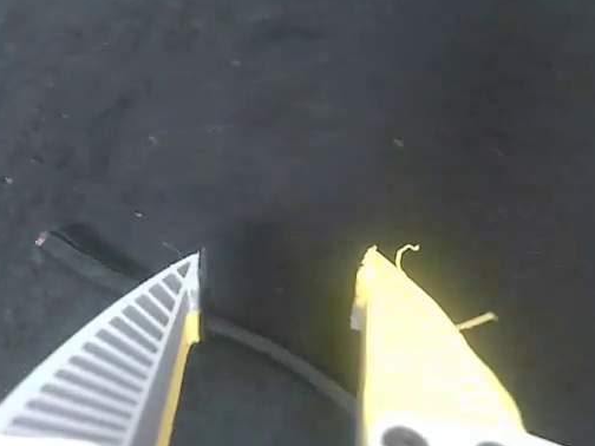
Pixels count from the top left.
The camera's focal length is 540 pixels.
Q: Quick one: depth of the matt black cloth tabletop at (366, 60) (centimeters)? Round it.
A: roughly 15 cm
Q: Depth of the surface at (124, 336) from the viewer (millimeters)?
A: roughly 99 mm
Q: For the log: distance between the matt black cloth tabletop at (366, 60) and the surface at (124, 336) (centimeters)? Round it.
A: roughly 10 cm
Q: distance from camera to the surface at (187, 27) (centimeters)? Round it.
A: roughly 14 cm
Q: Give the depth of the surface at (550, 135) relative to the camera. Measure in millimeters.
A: roughly 168 mm
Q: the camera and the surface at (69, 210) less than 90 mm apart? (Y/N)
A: N
